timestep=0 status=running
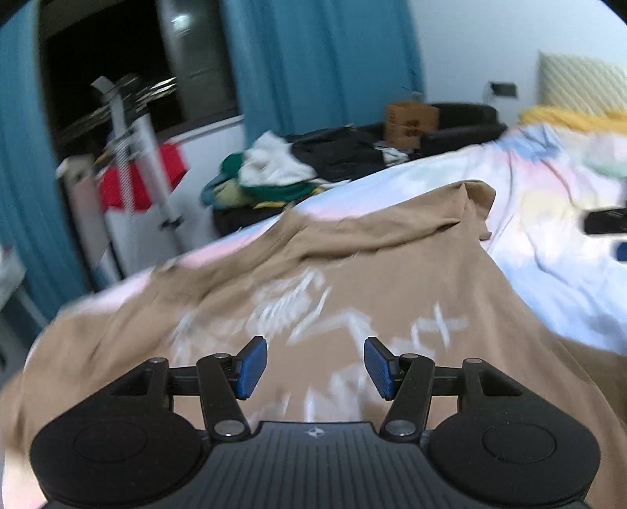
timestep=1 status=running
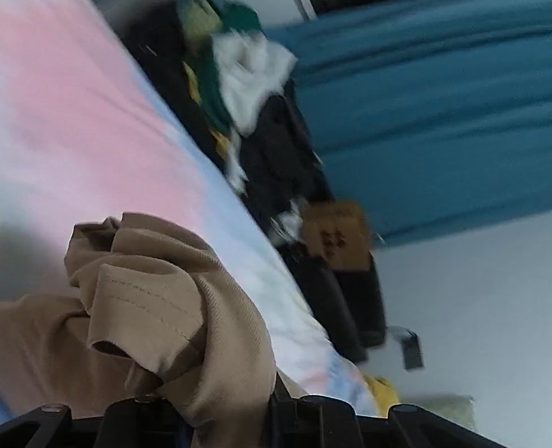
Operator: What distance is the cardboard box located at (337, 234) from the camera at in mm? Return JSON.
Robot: {"value_mm": 1978}
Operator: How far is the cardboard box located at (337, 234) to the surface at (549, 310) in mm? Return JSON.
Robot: {"value_mm": 1144}
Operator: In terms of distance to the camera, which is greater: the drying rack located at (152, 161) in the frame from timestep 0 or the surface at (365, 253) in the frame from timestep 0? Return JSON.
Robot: {"value": "drying rack located at (152, 161) in the frame from timestep 0"}
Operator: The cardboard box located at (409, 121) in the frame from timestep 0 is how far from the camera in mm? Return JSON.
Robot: {"value_mm": 1522}
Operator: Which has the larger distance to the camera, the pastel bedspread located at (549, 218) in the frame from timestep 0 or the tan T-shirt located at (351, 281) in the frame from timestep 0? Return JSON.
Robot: {"value": "pastel bedspread"}
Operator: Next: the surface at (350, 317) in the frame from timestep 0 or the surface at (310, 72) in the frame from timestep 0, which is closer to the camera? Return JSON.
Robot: {"value": "surface at (350, 317) in the frame from timestep 0"}
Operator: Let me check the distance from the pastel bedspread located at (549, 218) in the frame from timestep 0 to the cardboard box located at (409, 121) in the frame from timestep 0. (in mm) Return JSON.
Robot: {"value_mm": 1422}
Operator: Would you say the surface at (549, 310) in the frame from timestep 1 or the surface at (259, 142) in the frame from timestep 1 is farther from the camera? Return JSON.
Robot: {"value": "surface at (549, 310) in the frame from timestep 1"}
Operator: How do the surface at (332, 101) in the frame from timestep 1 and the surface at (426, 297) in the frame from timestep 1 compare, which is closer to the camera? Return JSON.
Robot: {"value": "surface at (332, 101) in the frame from timestep 1"}
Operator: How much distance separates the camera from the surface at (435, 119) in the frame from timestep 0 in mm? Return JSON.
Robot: {"value_mm": 1522}
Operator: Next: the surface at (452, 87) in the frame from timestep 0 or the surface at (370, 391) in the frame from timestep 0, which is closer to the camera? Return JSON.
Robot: {"value": "surface at (370, 391) in the frame from timestep 0"}
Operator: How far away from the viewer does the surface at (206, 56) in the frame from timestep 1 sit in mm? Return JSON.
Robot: {"value_mm": 1181}
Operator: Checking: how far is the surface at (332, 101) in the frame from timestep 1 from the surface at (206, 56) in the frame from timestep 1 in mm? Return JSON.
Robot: {"value_mm": 730}
